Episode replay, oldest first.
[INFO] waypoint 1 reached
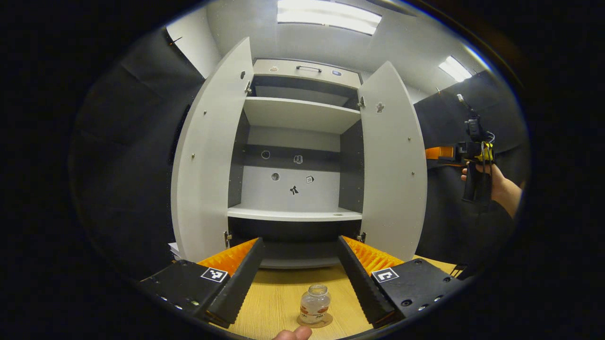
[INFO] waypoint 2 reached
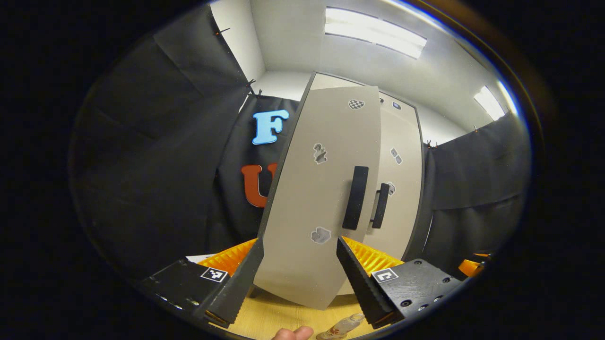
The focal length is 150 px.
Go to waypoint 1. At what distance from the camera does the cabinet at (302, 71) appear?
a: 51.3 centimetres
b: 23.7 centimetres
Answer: a: 51.3 centimetres
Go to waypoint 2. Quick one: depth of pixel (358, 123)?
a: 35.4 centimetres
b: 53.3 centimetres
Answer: a: 35.4 centimetres
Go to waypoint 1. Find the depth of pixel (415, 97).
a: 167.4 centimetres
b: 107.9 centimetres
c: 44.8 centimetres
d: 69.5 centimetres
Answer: a: 167.4 centimetres
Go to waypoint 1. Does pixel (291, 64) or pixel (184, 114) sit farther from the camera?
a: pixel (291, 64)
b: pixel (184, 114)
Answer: b: pixel (184, 114)
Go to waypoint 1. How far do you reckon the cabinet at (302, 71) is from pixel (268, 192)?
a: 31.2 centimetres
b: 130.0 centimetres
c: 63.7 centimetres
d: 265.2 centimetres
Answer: c: 63.7 centimetres
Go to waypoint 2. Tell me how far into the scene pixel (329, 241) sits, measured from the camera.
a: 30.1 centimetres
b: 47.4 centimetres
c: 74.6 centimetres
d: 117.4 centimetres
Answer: a: 30.1 centimetres
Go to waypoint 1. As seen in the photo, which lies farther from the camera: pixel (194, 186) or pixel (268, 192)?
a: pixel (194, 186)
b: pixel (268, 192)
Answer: b: pixel (268, 192)
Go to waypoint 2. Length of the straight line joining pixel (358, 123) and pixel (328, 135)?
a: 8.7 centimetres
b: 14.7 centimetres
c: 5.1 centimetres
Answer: a: 8.7 centimetres
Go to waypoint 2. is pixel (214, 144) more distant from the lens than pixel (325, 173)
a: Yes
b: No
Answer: a: Yes
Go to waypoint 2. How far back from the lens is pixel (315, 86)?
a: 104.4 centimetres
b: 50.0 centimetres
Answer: b: 50.0 centimetres
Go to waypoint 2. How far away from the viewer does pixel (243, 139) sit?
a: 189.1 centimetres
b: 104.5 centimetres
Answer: b: 104.5 centimetres
